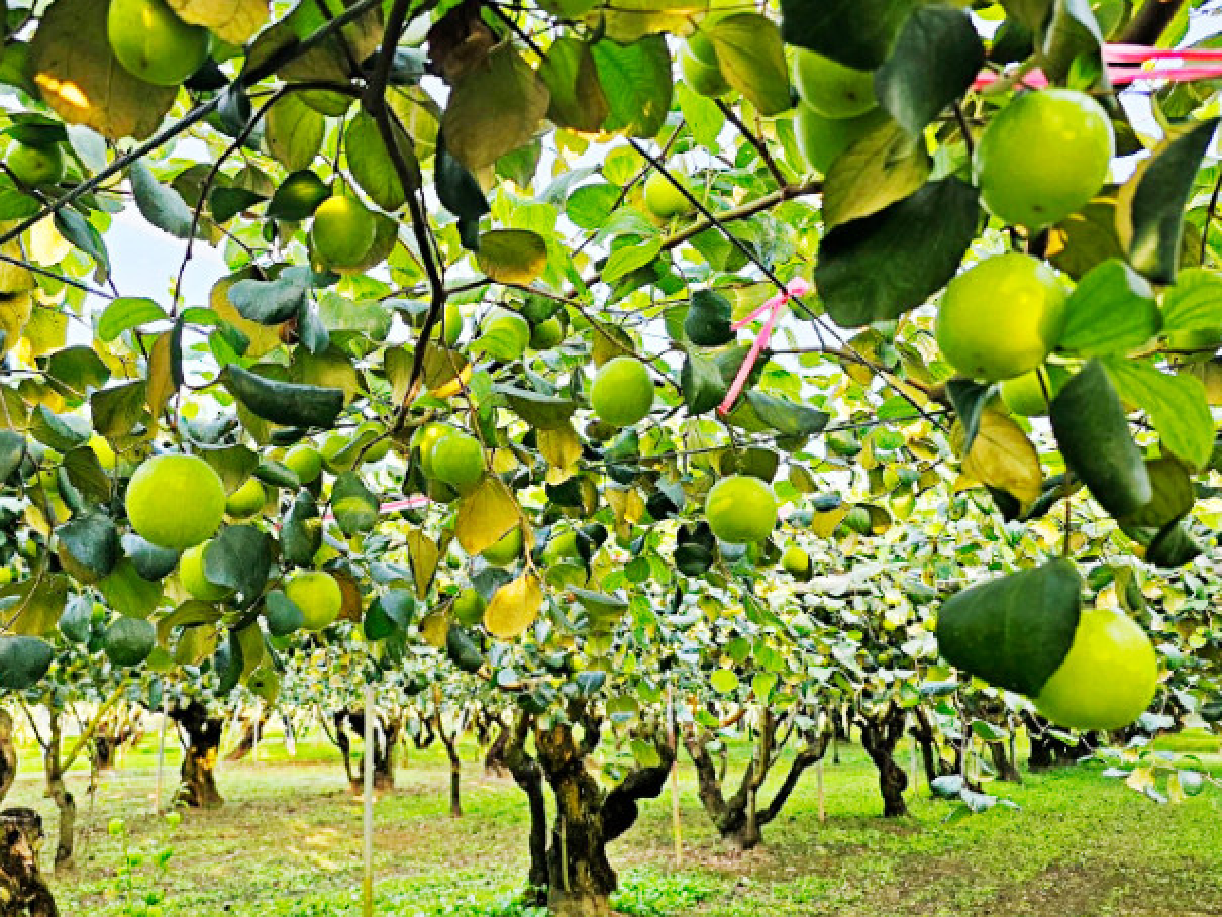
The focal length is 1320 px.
the green leaf seen at (1162, 202) ↔ the grafted tree trunk seen at (13, 905) distance ... 2550mm.
which nearer the green leaf seen at (1162, 202) or the yellowing leaf seen at (91, 71) ... The green leaf.
the single ripe fruit seen at (1043, 158) span across ... 56mm.
range the yellowing leaf seen at (91, 71) to the single ripe fruit seen at (1043, 158) ... 473mm.
